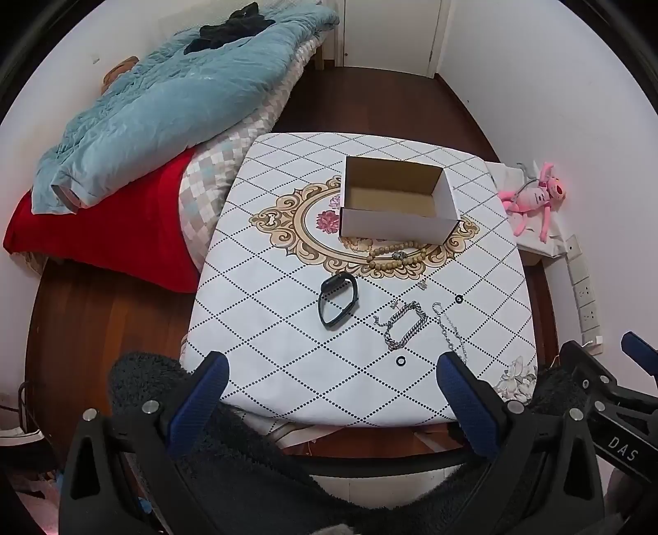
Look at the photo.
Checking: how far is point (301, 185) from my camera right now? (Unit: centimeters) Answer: approximately 44.3 cm
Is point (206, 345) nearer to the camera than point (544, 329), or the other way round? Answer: point (206, 345)
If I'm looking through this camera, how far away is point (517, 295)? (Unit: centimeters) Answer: approximately 35.6 cm
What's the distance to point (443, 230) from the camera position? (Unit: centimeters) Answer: approximately 35.5 cm
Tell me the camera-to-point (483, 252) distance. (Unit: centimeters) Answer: approximately 38.9 cm
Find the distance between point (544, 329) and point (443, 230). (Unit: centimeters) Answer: approximately 84.1 cm
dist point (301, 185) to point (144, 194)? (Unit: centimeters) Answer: approximately 32.8 cm
